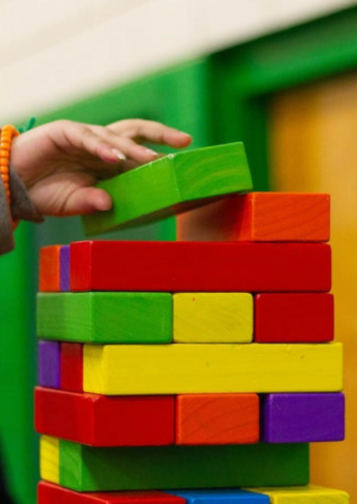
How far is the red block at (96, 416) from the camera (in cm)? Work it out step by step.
Endpoints: (34, 414), (174, 424)
Real span: about 10.5 cm
Span in pixels = sqrt((174 - 34)^2 + (424 - 414)^2) = 140 px
Focal length: about 2840 px
Distance from the camera = focal length * real span / span in pixels = 2840 * 10.5 / 140 = 213.0 cm
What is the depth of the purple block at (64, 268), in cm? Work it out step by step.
Endpoints: (64, 245), (64, 291)
Real span: about 3.6 cm
Span in pixels = 291 - 245 = 46 px
Distance from the camera = focal length * real span / span in pixels = 2840 * 3.6 / 46 = 222.3 cm
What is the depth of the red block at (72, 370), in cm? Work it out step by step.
Endpoints: (71, 343), (71, 391)
Real span: about 3.8 cm
Span in pixels = 391 - 343 = 48 px
Distance from the camera = focal length * real span / span in pixels = 2840 * 3.8 / 48 = 224.8 cm
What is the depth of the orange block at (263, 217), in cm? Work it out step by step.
Endpoints: (177, 217), (330, 219)
Real span: about 11.6 cm
Span in pixels = sqrt((330 - 177)^2 + (219 - 217)^2) = 153 px
Distance from the camera = focal length * real span / span in pixels = 2840 * 11.6 / 153 = 215.3 cm
